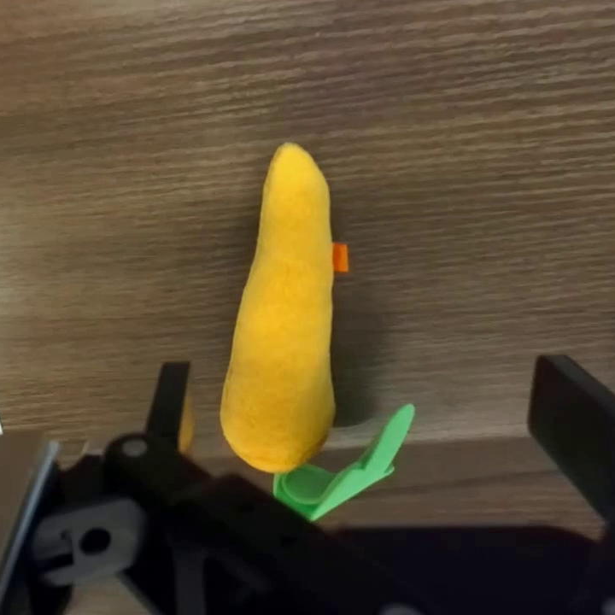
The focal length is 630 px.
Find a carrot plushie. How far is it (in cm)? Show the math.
Pixel: (285, 324)
Edges: (265, 472), (322, 173)
Span in the image = sqrt((322 - 265)**2 + (472 - 173)**2) = 304 px
True span ~ 9.7 cm
Distance from the camera = focal length * true span / span in the image = 630 * 9.7 / 304 = 20.1 cm
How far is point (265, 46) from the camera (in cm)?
20.6
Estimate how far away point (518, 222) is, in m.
0.219
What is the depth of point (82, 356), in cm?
25.7
